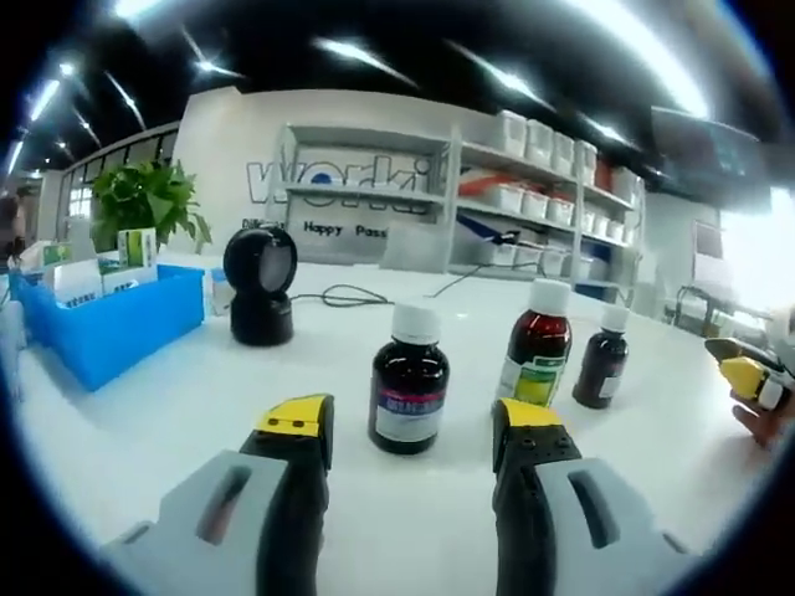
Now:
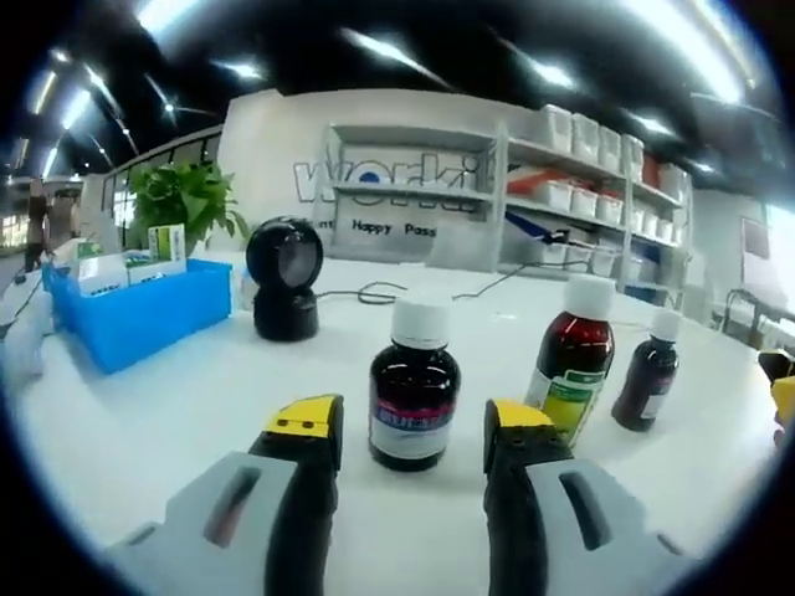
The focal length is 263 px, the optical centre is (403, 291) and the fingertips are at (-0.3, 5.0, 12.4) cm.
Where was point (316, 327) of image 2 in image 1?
[291, 331]
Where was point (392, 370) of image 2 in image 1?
[393, 364]
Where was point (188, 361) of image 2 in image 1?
[169, 372]
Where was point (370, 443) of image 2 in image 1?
[372, 430]
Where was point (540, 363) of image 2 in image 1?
[511, 352]
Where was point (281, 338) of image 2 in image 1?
[259, 343]
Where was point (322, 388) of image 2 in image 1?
[306, 389]
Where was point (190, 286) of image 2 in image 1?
[165, 293]
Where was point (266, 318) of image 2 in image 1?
[244, 324]
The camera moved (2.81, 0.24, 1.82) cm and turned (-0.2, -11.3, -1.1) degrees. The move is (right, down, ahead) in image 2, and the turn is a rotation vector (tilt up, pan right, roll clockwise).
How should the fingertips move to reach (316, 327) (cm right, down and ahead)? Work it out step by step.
Match in image 1: (291, 331)
Lens distortion: too large to triangulate
Depth ≈ 29.8 cm
Right of the camera ≈ -10.4 cm
Down from the camera ≈ 4.2 cm
From the fingertips = (right, down, depth) - fingertips = (-10.4, 4.2, 29.8) - (-0.3, 5.0, 12.4) = (-10.1, -0.8, 17.4) cm
Between the fingers? no
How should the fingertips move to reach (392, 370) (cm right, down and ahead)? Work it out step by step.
Match in image 1: (393, 364)
Lens distortion: small
With the camera's turn undone = (393, 364) rotated by (0.2, 11.3, 1.1) degrees = (444, 364)
Disparity in x = 444 - 392 = 52 px
Pixels from centre = 444 - 403 = 41 px
Depth = (focal length * move right - pixels from centre * move ahead) / disparity = (263 * 2.81 - 41 * 1.82) / 52 = (739.03 - 74.62) / 52 = 664.41 / 52 = 12.8 cm
Right of the camera ≈ -0.6 cm
Down from the camera ≈ 4.0 cm
From the fingertips = (right, down, depth) - fingertips = (-0.6, 4.0, 12.8) - (-0.3, 5.0, 12.4) = (-0.3, -1.0, 0.4) cm
Between the fingers? maybe
